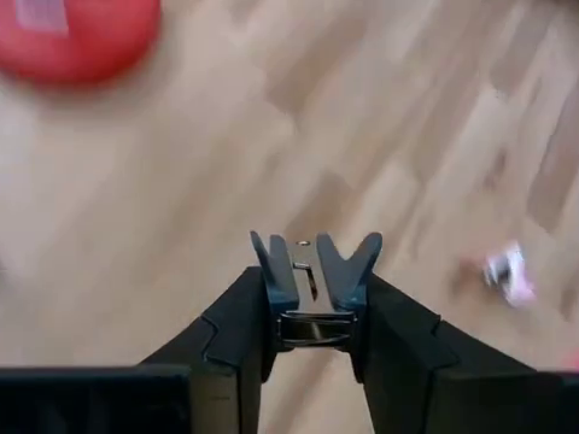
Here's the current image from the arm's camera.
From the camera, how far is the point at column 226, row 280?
~29.2 centimeters
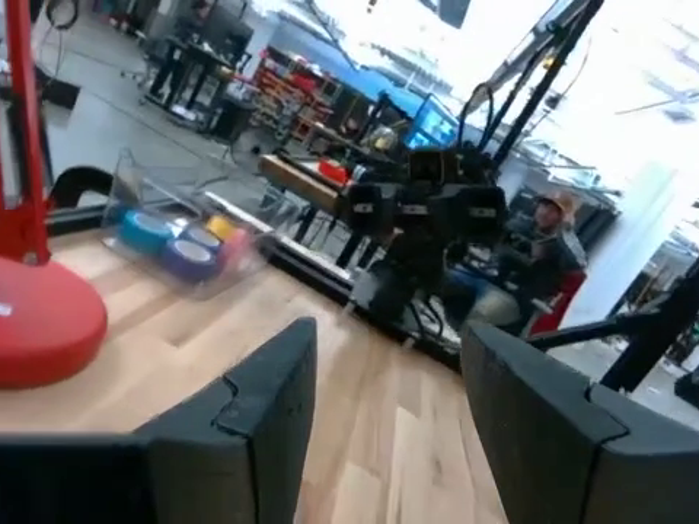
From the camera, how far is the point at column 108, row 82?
~500.0 centimeters
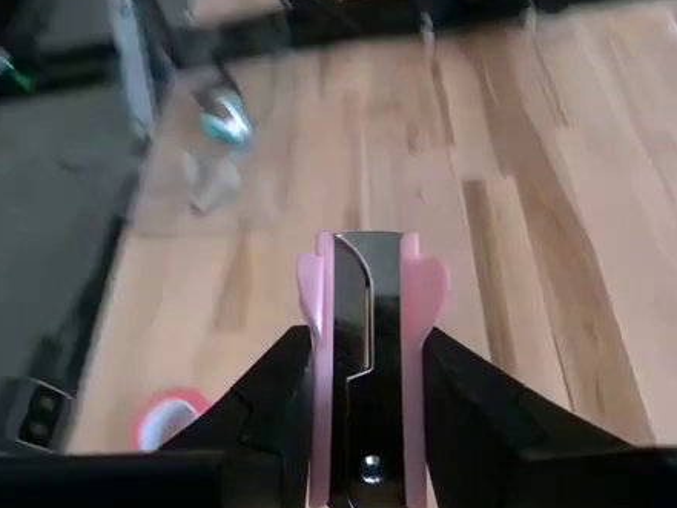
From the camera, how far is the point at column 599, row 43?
~51.0 centimeters
